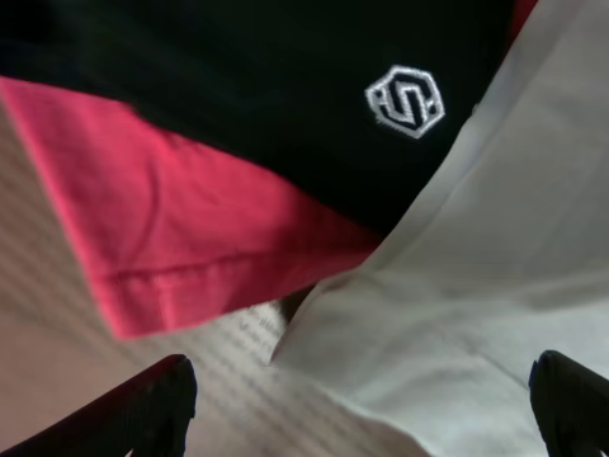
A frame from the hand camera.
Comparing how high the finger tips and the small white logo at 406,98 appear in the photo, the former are lower.
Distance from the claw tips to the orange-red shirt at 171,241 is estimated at 7cm.
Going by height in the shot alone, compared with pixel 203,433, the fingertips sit higher.
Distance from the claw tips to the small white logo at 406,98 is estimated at 7cm.
